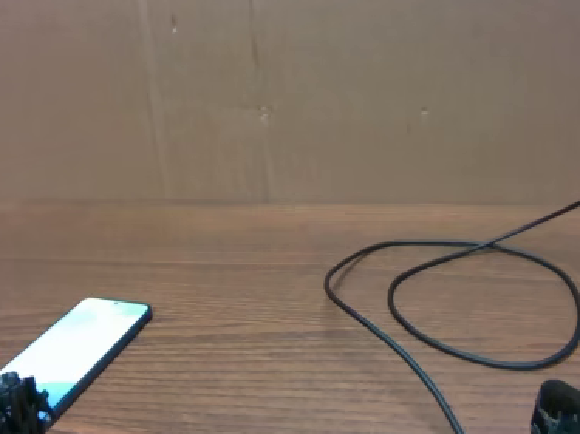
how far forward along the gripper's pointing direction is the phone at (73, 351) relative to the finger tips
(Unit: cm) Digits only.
24.7
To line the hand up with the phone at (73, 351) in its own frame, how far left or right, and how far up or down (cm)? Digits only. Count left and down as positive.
[17.5, 19.0]
